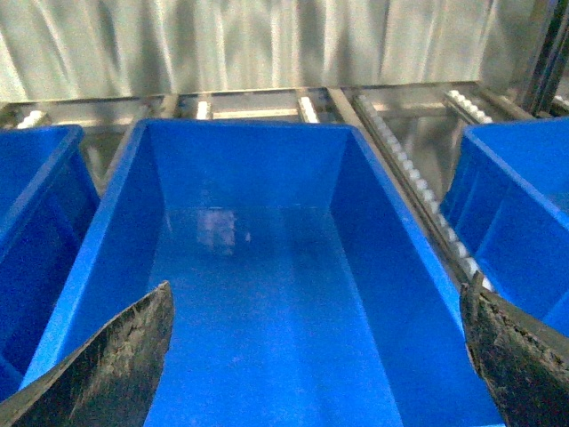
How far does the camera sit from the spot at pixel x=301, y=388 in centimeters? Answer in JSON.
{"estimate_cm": 42}

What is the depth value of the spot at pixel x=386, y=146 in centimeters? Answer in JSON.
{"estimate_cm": 78}

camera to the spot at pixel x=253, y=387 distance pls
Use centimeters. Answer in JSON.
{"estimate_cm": 41}

